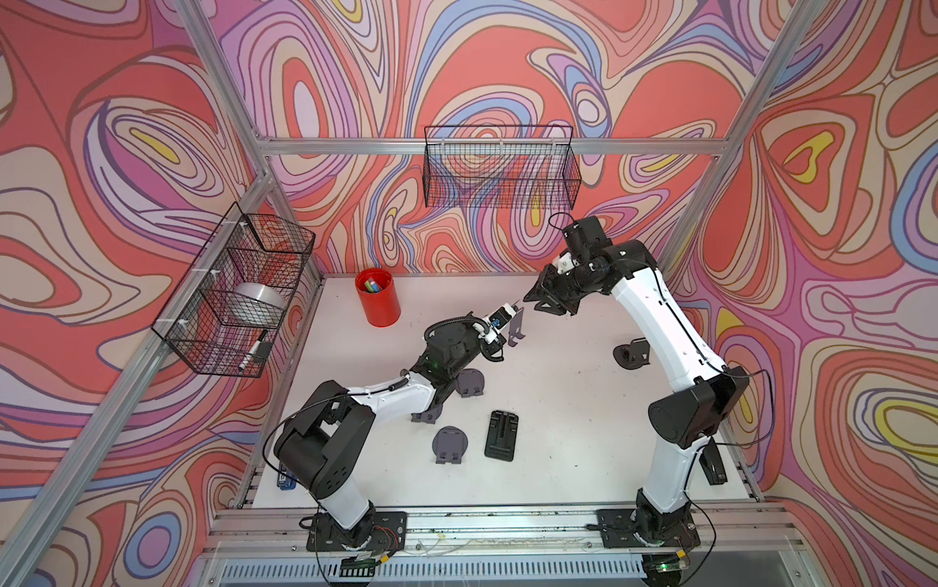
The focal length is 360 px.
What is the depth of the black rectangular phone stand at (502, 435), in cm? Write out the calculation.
Real size: about 11.3 cm
Edges: (497, 459), (506, 411)
Size in the image = sqrt((506 - 497)^2 + (459 - 411)^2) = 49 px
Depth = focal length * real size / size in the image = 360 * 11.3 / 49 = 83.0 cm
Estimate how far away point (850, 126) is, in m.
0.63
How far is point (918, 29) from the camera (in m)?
0.53
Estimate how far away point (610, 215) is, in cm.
110.9
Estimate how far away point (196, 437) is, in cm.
72.7
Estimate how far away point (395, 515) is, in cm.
76.0
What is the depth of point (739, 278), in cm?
89.1
